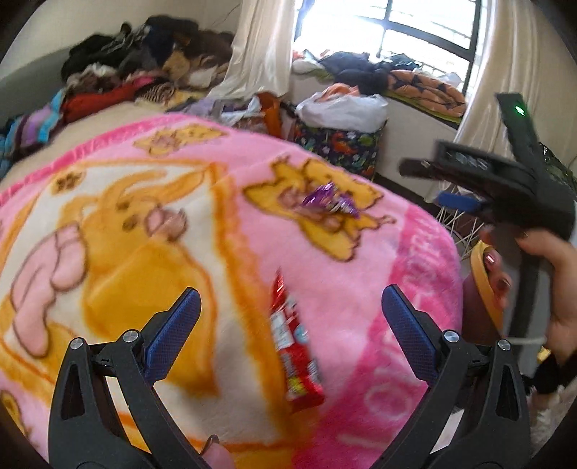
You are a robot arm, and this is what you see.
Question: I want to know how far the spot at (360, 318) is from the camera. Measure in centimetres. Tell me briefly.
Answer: Looks like 18.3 centimeters.

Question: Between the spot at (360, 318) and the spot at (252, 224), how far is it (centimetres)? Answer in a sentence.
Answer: My estimate is 15.1 centimeters.

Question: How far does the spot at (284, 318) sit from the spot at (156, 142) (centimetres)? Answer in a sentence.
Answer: That's roughly 47.6 centimeters.

